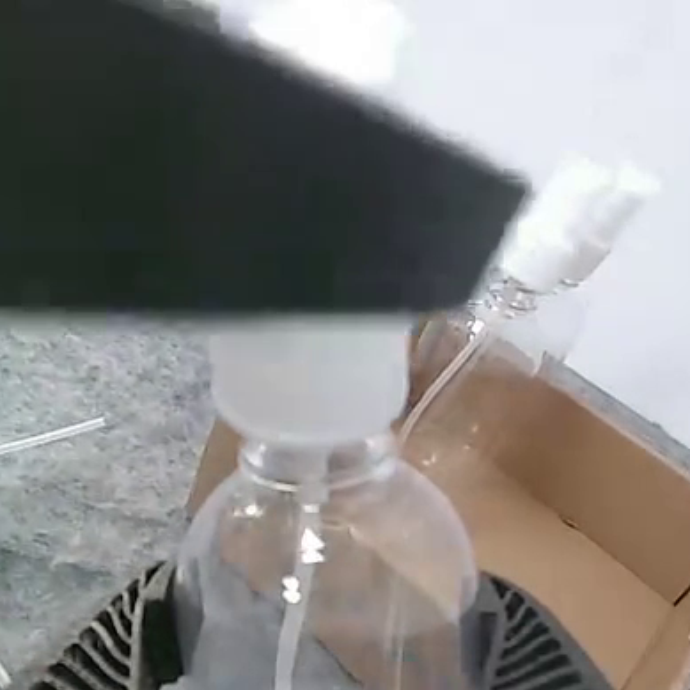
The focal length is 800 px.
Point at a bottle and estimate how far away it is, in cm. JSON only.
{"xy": [327, 580], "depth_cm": 10.2}
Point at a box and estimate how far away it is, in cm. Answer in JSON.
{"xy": [579, 517], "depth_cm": 34.4}
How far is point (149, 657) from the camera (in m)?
0.110
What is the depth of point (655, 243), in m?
0.430
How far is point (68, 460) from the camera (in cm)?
27.6
